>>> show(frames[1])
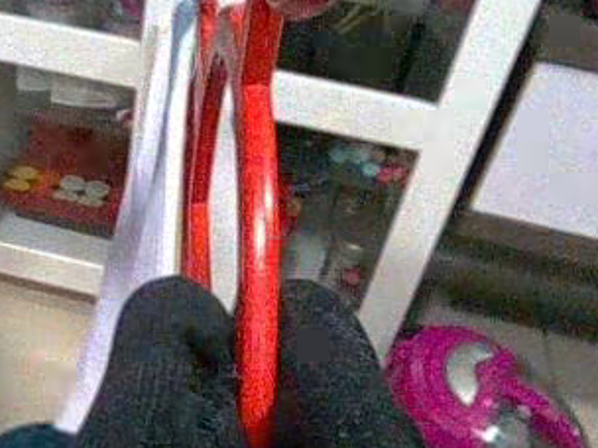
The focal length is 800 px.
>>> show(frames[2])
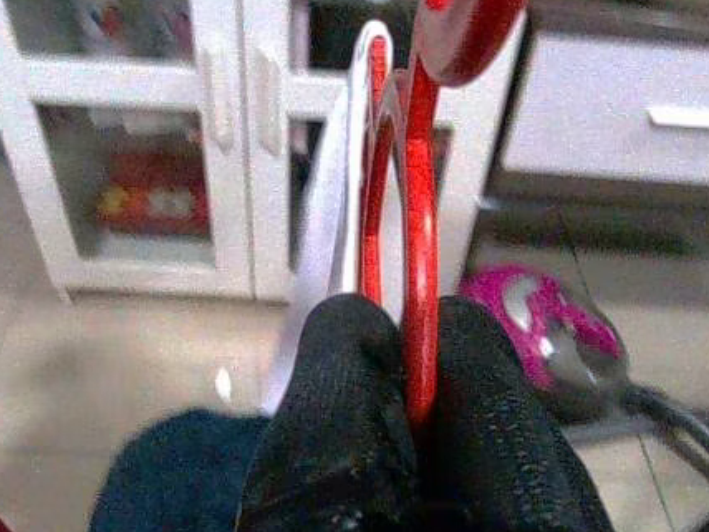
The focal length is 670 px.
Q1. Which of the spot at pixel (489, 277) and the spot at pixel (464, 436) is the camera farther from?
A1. I'd go with the spot at pixel (489, 277).

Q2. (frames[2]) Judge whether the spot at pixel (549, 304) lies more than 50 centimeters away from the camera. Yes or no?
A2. yes

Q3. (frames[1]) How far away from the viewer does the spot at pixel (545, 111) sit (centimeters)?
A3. I'd estimate 92.1 centimeters.

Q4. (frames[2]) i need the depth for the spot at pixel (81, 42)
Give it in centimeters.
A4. Close to 89.6 centimeters.

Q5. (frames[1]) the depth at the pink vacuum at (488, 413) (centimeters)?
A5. Its depth is about 95.8 centimeters.

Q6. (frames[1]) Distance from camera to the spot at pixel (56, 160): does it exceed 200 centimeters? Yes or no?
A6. no

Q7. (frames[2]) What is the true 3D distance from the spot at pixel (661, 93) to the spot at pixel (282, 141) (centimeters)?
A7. Roughly 49.9 centimeters.

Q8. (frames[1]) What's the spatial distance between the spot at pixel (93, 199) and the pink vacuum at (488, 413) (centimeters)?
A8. I'd say 62.2 centimeters.

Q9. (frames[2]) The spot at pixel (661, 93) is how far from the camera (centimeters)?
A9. About 87.2 centimeters from the camera.

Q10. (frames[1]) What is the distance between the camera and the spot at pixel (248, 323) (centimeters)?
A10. 7.8 centimeters from the camera.

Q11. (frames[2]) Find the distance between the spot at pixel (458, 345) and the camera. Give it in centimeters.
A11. It's 7.6 centimeters away.

